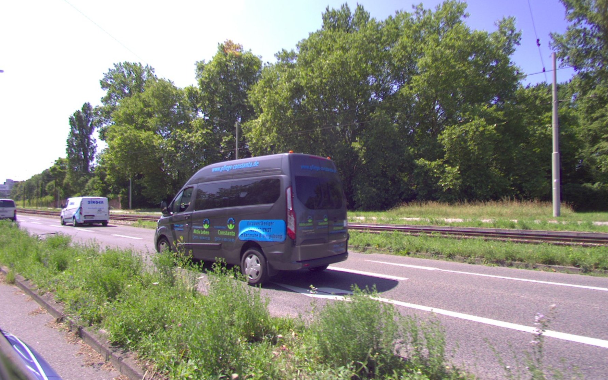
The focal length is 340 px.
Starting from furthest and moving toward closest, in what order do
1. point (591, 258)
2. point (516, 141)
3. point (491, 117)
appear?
point (516, 141) → point (491, 117) → point (591, 258)

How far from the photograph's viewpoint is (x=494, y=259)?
868 cm

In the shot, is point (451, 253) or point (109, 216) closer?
point (451, 253)

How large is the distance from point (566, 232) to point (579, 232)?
0.45m

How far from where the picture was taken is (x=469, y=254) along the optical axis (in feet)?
30.4

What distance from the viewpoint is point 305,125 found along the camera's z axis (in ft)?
117

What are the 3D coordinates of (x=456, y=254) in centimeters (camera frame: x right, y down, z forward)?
(424, 175, 944)

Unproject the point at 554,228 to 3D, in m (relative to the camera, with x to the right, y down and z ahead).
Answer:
(11.02, 1.64, 14.93)

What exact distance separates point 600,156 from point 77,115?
3663 inches

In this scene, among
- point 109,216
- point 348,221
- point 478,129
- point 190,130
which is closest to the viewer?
point 348,221

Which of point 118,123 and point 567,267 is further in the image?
point 118,123

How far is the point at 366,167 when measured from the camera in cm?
559

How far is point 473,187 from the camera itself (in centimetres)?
3337

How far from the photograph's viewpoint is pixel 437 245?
33.2 feet

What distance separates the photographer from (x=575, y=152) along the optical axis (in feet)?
126

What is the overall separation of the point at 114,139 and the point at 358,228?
5385cm

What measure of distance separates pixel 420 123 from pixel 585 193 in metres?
18.9

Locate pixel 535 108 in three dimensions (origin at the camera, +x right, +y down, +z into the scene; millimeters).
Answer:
(22663, -7770, 33257)

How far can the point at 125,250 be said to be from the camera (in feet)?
35.1

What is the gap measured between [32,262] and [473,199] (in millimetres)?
34669

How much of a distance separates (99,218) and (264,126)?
20.2 m

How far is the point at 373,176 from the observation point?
5.69 metres

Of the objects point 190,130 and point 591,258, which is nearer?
point 591,258
